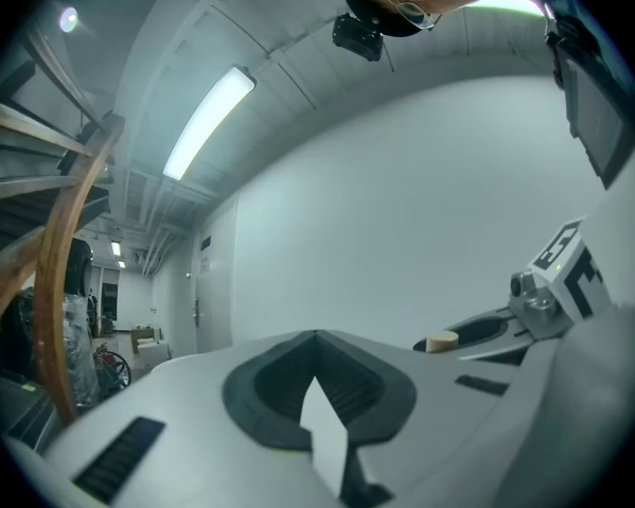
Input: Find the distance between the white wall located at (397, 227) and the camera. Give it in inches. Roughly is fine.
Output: 22 inches.
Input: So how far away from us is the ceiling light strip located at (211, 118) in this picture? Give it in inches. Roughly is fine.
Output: 25 inches.
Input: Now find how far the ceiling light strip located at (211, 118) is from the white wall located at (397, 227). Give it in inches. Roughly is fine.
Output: 45 inches.
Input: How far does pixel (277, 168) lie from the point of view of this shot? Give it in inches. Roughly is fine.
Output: 38 inches.
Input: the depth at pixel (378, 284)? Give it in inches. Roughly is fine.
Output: 22 inches.
